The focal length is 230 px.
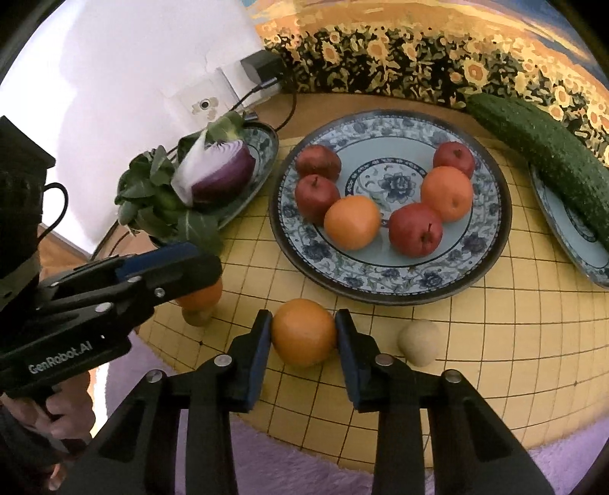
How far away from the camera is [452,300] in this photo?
0.388ft

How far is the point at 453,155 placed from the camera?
121 mm

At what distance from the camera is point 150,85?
0.698 feet

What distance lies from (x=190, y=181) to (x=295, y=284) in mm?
115

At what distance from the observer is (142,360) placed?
0.530 ft

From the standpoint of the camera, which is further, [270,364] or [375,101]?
[375,101]

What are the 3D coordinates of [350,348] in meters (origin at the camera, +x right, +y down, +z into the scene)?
(0.018, 0.037, 0.087)

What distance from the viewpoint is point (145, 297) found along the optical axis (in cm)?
8.6

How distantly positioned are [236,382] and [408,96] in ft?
1.03

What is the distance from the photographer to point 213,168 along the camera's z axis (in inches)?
6.35

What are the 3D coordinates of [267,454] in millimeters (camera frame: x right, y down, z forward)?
(-23, 121, 102)

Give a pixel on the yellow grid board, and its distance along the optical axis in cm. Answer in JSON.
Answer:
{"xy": [476, 343], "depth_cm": 10.2}

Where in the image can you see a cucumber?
[544,152]

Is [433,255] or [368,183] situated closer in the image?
[433,255]

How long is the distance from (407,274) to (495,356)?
0.255 feet

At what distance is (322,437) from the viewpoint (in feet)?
0.35

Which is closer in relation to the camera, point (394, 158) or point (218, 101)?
point (394, 158)

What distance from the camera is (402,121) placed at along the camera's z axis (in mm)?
176

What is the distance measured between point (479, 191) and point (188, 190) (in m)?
0.22

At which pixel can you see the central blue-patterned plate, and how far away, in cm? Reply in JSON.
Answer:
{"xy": [491, 244], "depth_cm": 10.8}
